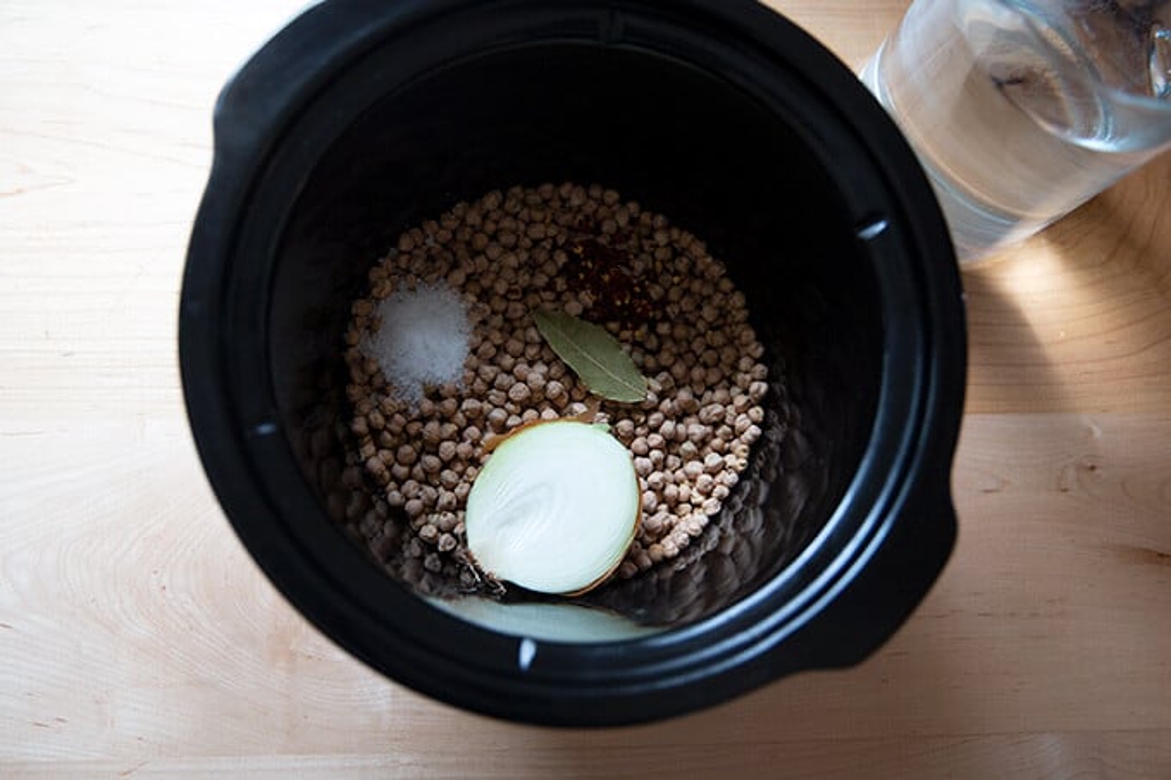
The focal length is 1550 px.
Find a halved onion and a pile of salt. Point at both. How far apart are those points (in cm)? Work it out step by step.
Halved onion: at (553, 507), depth ≈ 65.5 cm
Pile of salt: at (421, 340), depth ≈ 70.5 cm
Offset across the image ≈ 9.5 cm
Depth offset = 70.5 - 65.5 = 5.0 cm
Total distance = sqrt(offset across the image^2 + depth offset^2) = sqrt(9.5^2 + 5.0^2) = 10.7 cm
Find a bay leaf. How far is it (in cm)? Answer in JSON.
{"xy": [593, 355], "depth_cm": 70.6}
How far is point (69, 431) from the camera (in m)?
0.692
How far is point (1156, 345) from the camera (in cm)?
72.6
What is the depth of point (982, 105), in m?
0.667
